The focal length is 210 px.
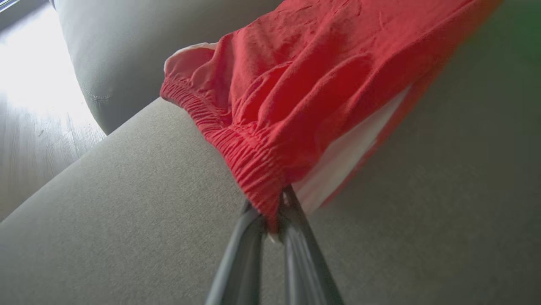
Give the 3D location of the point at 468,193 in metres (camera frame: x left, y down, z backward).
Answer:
(-0.118, 0.019, -0.118)

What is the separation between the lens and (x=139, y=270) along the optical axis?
13.5 centimetres

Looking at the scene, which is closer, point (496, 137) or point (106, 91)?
point (496, 137)

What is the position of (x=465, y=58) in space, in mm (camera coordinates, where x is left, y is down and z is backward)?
(-161, -84, -162)

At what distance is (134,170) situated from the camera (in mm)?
180

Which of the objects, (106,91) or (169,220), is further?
(106,91)

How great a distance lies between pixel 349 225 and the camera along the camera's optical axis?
0.12m

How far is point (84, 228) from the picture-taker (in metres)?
0.16

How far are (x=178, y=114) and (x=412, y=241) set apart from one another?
0.21 meters

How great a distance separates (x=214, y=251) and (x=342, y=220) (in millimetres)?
83

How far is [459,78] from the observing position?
6.08 inches

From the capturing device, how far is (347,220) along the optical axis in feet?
0.41

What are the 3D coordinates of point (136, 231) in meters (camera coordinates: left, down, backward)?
(0.099, 0.052, -0.150)

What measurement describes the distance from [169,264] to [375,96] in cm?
17.5

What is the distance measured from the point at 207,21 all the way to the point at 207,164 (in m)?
0.33

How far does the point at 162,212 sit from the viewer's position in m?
0.15

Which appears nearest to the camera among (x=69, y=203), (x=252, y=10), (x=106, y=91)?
(x=69, y=203)

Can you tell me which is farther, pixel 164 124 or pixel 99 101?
pixel 99 101

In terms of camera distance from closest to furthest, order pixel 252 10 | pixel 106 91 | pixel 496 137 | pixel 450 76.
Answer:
1. pixel 496 137
2. pixel 450 76
3. pixel 106 91
4. pixel 252 10

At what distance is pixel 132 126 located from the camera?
8.47 inches

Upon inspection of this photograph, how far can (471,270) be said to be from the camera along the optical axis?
0.10m

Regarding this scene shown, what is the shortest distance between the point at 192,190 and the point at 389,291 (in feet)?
0.46

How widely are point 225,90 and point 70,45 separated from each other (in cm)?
48.5
